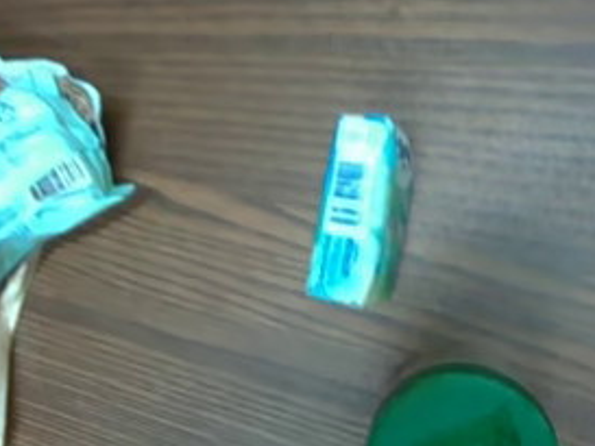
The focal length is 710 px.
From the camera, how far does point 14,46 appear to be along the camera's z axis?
1.232ft

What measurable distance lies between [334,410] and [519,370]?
0.277 ft

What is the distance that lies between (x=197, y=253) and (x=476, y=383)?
16.1 centimetres

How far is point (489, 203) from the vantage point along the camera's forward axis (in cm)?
31.4

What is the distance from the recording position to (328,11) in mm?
337

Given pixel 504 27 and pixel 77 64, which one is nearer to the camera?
pixel 504 27

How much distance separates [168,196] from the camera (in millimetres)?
349

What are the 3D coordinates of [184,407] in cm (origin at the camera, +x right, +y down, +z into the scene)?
(-5.4, 8.8, 34.0)

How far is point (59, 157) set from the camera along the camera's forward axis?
325mm

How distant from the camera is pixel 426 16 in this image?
327mm

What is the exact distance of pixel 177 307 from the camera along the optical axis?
0.344 meters

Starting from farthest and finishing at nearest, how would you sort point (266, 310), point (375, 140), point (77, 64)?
point (77, 64)
point (266, 310)
point (375, 140)

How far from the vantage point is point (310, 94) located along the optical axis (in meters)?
0.336

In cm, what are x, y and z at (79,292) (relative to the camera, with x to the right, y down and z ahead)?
(-10.8, 3.5, 35.6)

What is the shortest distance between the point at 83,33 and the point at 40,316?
14.6cm

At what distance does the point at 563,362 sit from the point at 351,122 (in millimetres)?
139

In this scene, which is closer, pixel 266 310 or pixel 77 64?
pixel 266 310

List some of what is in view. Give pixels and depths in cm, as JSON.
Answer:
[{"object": "small teal box", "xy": [356, 212], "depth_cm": 27.4}]
